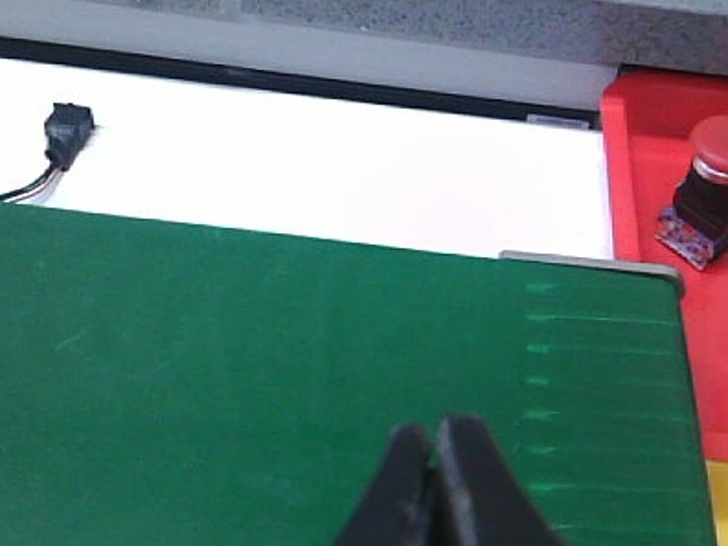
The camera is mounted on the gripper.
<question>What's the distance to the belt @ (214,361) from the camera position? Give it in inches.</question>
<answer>13.4 inches</answer>
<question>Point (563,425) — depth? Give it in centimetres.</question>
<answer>32.8 centimetres</answer>
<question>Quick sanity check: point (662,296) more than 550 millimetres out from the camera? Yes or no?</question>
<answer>no</answer>
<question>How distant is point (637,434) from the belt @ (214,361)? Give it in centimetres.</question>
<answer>15.7 centimetres</answer>
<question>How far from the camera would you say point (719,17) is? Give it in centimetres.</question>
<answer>46.0 centimetres</answer>
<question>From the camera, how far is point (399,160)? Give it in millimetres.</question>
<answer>516 millimetres</answer>
